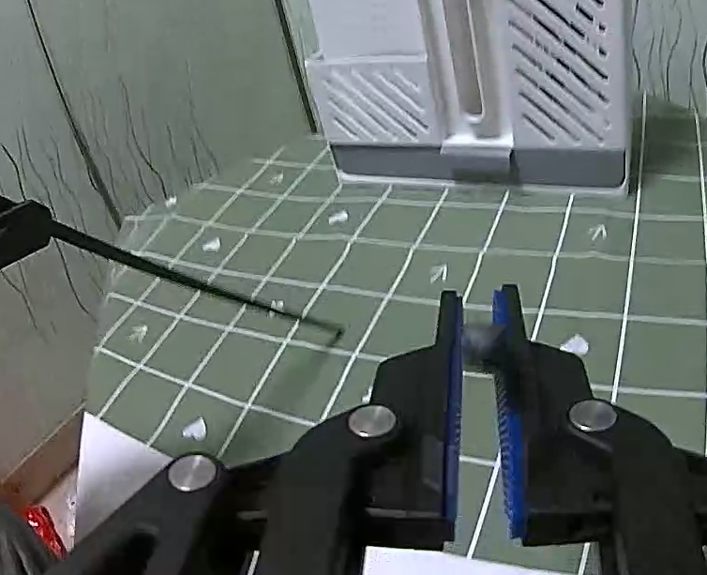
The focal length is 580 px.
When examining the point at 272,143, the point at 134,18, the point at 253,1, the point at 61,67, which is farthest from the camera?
the point at 272,143

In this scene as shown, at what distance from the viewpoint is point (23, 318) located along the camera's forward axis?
0.790m

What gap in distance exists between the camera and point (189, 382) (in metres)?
0.355

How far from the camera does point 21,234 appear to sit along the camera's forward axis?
0.640 ft

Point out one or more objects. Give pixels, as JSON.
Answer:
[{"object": "thin black chopstick", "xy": [177, 277]}]

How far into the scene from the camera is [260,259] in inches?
17.03

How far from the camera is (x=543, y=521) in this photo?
0.067 metres

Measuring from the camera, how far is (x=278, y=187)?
514 mm

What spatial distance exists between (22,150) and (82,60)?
158mm

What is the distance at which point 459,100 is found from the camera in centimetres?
38.2

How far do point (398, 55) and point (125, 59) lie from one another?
59.6 cm

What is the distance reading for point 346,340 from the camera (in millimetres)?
346

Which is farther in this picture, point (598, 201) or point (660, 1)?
point (660, 1)

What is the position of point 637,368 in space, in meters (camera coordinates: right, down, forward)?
(0.142, 0.046, 0.269)

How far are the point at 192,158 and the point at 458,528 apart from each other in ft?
2.757

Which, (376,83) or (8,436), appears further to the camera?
(8,436)

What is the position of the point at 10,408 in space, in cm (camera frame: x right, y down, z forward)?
(-55.8, 21.9, 80.0)
